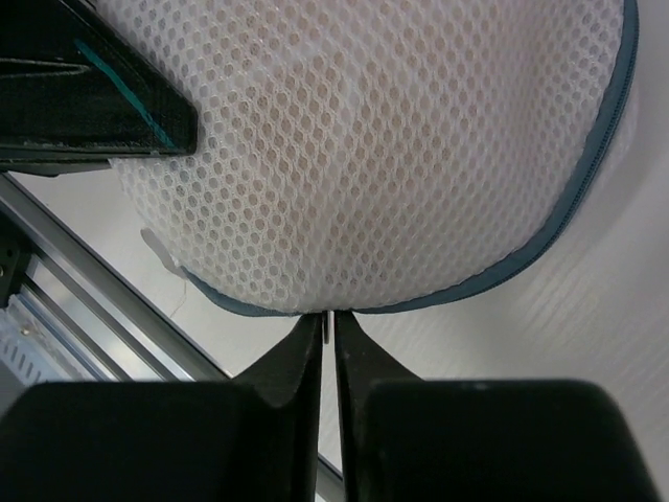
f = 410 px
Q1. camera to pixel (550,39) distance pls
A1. 12.0 cm

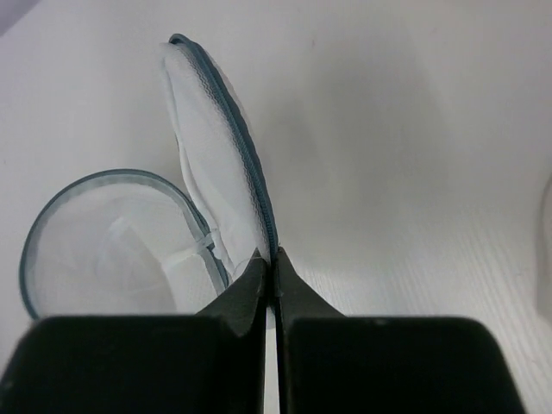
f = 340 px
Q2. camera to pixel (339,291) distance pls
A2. 27.4 cm

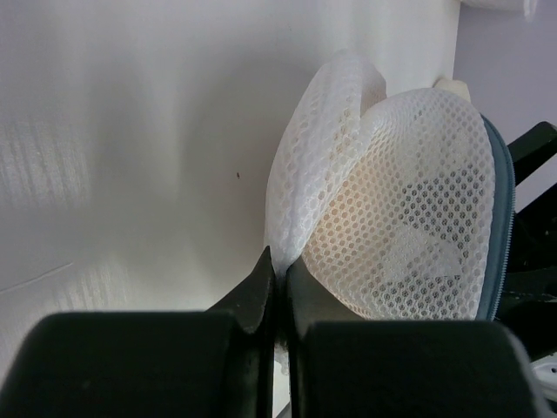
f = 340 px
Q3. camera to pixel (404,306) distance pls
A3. 13.7 cm

